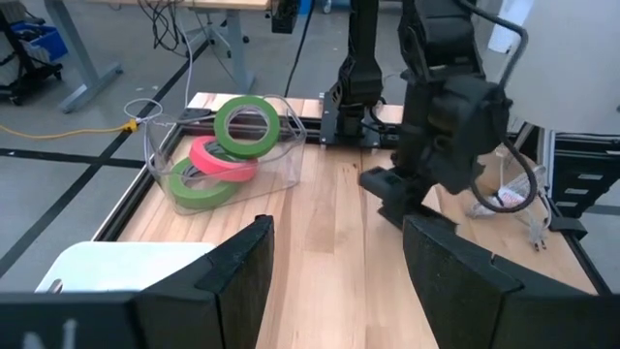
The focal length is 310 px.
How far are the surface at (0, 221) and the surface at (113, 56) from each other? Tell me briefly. Best guess: 78.3 in.
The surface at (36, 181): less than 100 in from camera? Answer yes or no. Yes
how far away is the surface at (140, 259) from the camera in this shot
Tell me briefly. 15.9 in from the camera.
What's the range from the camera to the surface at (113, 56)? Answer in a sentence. It's about 116.0 in away.
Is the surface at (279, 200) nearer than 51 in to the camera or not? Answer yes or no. Yes
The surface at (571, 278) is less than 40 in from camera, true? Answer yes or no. Yes
